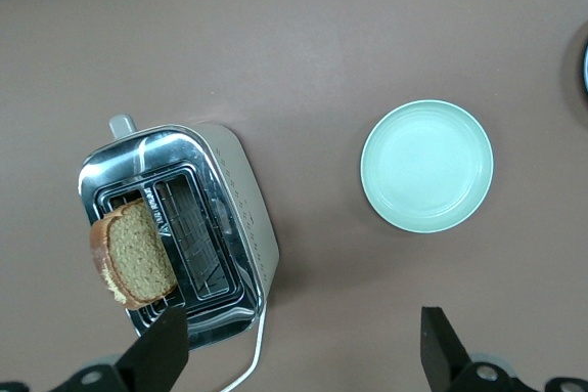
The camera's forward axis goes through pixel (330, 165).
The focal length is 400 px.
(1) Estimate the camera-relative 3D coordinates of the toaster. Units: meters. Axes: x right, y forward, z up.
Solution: (-0.147, 0.420, -0.011)
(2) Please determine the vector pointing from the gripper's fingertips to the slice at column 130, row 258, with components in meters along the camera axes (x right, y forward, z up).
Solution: (-0.193, 0.237, -0.033)
